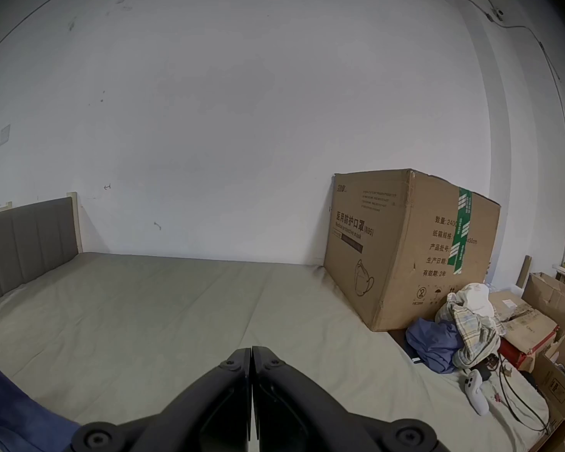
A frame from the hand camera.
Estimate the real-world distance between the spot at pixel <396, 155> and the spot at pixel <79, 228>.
1974 millimetres
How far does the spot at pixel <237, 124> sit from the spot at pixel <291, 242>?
677 millimetres
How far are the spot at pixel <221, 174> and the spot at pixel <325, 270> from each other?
729 millimetres
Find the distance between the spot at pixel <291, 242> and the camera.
1174 millimetres
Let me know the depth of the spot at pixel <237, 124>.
1027 millimetres
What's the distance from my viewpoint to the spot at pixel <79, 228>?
975 millimetres
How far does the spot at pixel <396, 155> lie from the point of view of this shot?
1150 millimetres
